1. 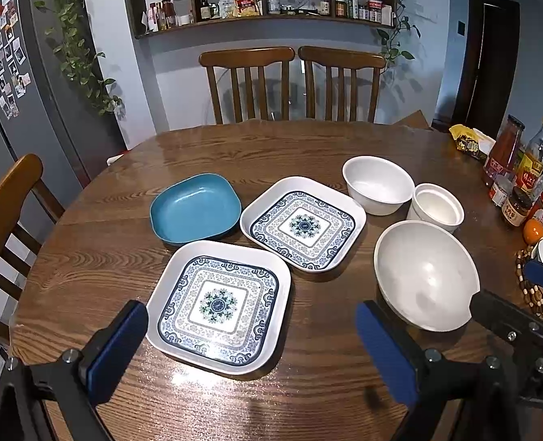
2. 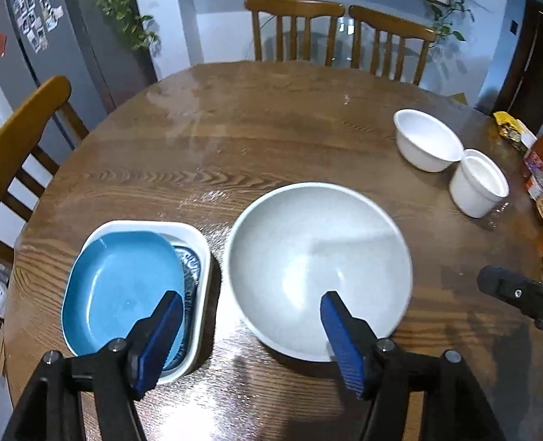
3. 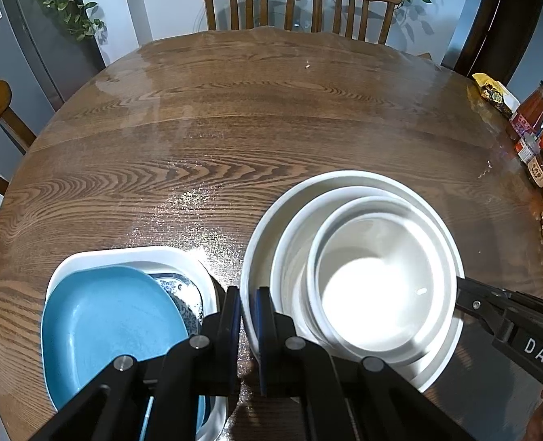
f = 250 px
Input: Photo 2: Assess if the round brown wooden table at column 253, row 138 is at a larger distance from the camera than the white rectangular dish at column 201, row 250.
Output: Yes.
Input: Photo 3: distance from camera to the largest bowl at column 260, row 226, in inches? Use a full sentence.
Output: The camera is separated from the largest bowl at column 260, row 226 by 4.7 in.
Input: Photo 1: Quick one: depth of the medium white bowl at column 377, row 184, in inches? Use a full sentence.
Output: The depth of the medium white bowl at column 377, row 184 is 14.6 in.
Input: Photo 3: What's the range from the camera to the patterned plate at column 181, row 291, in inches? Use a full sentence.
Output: Looking through the camera, the patterned plate at column 181, row 291 is about 6.0 in away.
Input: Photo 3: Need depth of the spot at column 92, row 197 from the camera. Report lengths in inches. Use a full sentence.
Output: Seen from the camera, the spot at column 92, row 197 lies at a depth of 7.6 in.
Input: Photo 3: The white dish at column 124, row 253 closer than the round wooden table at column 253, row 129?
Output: Yes.
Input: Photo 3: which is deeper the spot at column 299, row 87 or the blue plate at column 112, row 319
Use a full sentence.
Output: Of the spot at column 299, row 87 and the blue plate at column 112, row 319, the one sitting further away is the spot at column 299, row 87.
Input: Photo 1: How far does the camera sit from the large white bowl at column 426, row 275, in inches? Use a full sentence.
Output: From the lens, the large white bowl at column 426, row 275 is about 10.1 in away.
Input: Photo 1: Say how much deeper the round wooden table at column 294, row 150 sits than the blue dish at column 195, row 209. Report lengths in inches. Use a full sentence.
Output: Behind the blue dish at column 195, row 209, at a greater camera distance, sits the round wooden table at column 294, row 150, by 4.3 in.
